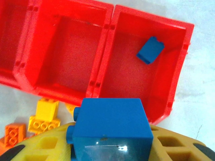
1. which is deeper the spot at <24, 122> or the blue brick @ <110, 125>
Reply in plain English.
Of the pair the spot at <24, 122> and the blue brick @ <110, 125>, the one farther out is the spot at <24, 122>.
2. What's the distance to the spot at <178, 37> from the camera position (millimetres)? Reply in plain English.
The distance between the lens and the spot at <178, 37> is 205 millimetres.
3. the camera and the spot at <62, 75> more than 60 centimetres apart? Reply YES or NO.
NO
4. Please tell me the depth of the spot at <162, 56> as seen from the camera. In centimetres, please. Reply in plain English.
Along the camera's viewing axis, the spot at <162, 56> is 26.0 centimetres out.
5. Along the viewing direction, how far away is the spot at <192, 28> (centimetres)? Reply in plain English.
From the viewpoint of this photo, the spot at <192, 28> is 19.0 centimetres away.
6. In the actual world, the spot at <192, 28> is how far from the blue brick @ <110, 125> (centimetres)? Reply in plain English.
The vector from the spot at <192, 28> to the blue brick @ <110, 125> has a length of 20.1 centimetres.
